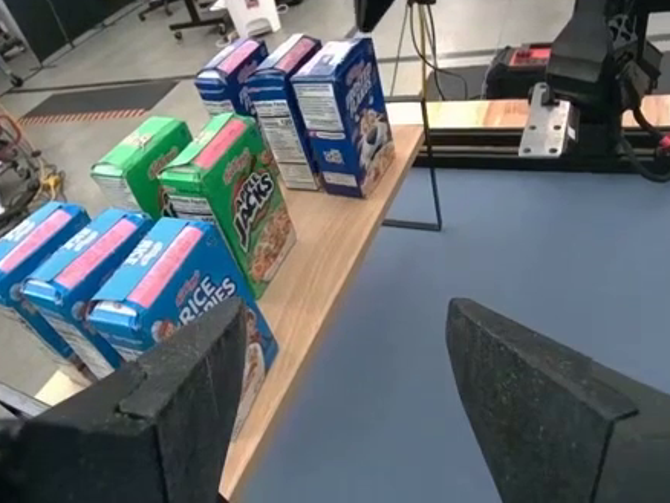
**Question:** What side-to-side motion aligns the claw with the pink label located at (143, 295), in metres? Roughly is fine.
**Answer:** About 0.09 metres left, I think.

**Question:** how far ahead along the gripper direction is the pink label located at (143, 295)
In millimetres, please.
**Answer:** Close to 121 millimetres.

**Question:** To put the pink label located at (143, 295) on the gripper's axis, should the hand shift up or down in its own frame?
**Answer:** Shift down.

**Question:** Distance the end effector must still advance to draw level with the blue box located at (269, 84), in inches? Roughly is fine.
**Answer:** Around 13 inches forward.

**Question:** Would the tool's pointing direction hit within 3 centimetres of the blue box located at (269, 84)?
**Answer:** No

